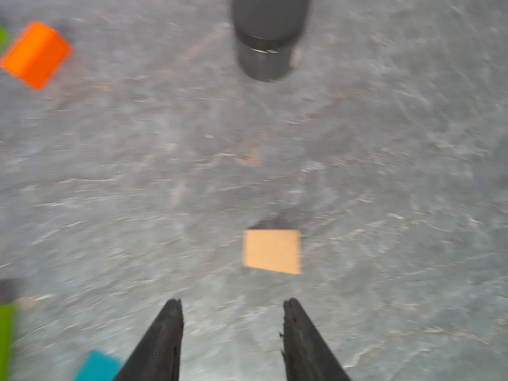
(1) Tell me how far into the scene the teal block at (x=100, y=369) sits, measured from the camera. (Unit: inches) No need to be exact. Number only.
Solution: 9
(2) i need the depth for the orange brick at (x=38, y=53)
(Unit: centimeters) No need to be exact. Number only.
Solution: 29
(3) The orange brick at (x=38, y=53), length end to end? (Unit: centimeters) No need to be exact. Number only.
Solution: 6
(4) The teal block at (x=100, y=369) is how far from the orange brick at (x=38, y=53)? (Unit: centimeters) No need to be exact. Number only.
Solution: 30
